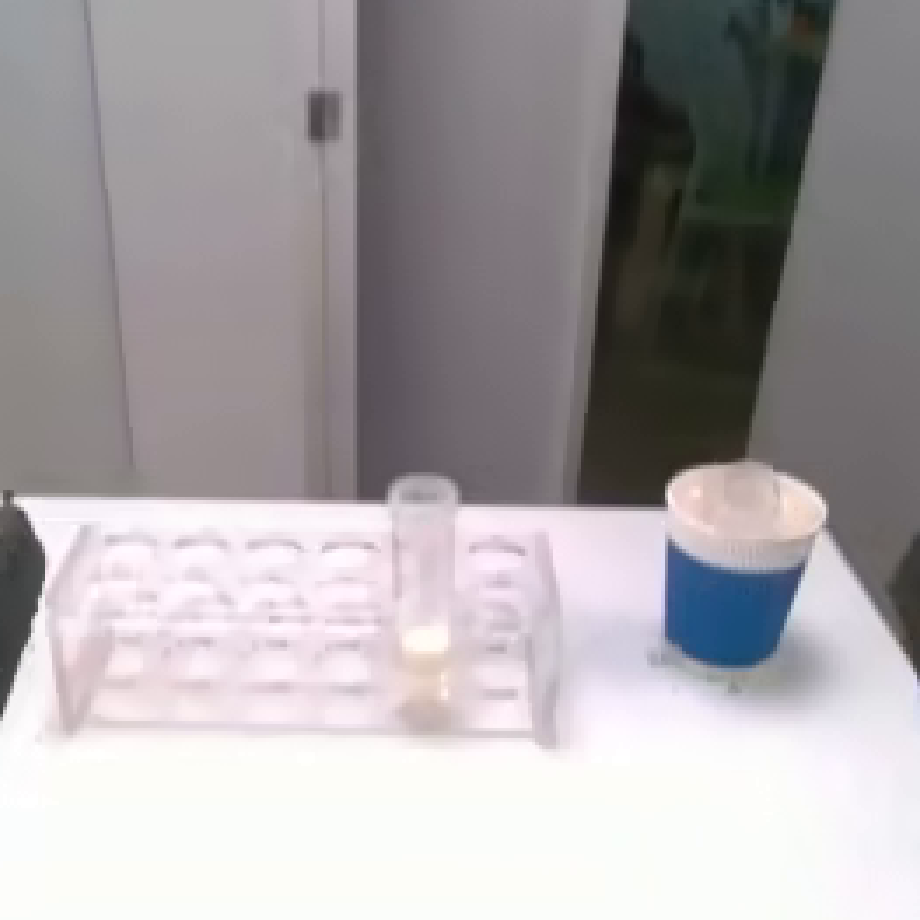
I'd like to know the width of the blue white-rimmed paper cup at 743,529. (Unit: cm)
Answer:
6.6
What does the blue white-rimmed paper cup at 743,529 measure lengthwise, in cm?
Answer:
10.3
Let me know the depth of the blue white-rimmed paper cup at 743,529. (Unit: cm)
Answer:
54.2
